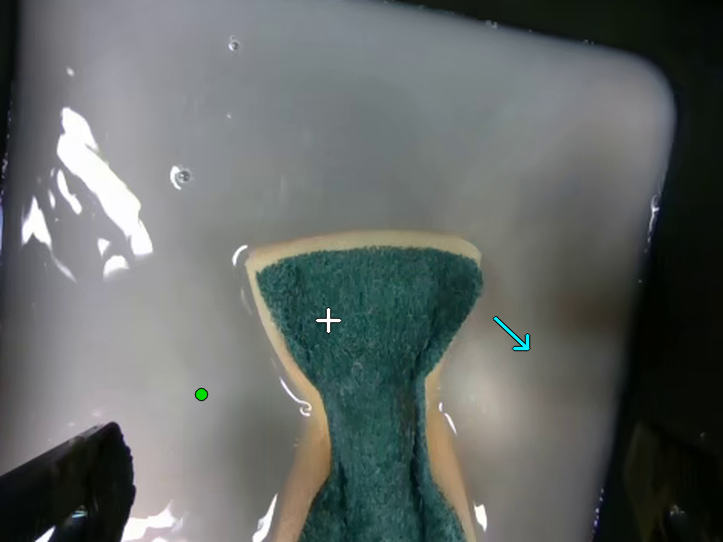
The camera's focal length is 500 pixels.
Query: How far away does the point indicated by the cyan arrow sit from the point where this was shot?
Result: 142 mm
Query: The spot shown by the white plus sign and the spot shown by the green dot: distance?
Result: 53 mm
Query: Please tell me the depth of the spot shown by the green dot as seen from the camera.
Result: 135 mm
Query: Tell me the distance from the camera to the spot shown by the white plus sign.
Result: 104 mm
